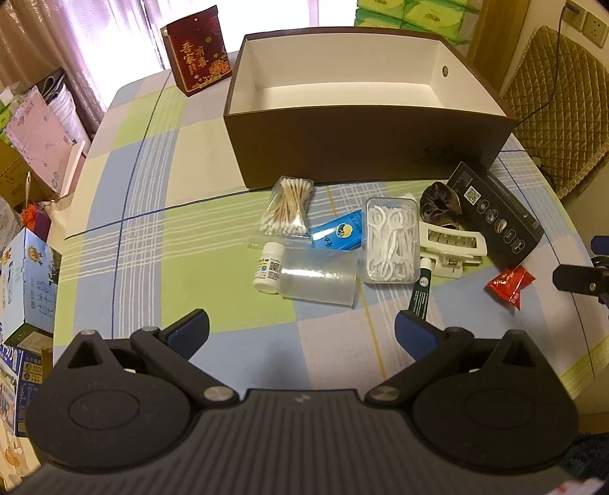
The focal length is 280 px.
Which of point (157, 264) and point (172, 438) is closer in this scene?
point (172, 438)

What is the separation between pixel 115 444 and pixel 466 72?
501mm

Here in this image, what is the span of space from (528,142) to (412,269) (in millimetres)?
843

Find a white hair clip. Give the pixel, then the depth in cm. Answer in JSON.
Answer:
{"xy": [451, 246], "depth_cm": 27.3}

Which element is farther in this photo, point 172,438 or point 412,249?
point 412,249

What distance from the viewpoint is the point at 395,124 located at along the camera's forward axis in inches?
10.74

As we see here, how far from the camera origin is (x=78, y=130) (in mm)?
1070

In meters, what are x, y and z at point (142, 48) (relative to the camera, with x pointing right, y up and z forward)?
(-0.804, 0.978, 0.999)

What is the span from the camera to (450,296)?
0.275 meters

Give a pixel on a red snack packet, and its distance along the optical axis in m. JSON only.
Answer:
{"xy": [510, 284], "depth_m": 0.246}

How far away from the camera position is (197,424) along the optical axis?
48 millimetres

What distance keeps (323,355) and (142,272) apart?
0.766 ft

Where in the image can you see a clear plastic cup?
[318, 278]

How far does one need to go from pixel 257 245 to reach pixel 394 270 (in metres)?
0.152

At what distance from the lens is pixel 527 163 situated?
1.198 feet

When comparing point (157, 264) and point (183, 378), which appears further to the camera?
point (157, 264)

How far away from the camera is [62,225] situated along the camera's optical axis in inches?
26.82

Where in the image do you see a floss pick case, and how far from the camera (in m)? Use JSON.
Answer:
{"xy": [390, 240], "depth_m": 0.270}

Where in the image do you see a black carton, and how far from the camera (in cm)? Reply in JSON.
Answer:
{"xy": [499, 221], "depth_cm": 25.1}

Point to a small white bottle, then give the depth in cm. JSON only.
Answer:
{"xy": [269, 269], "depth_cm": 27.4}

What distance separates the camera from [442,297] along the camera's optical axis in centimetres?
27.5

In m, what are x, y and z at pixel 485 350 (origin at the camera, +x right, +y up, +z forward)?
(0.062, -0.037, 0.077)

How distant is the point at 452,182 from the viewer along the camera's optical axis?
0.965 ft
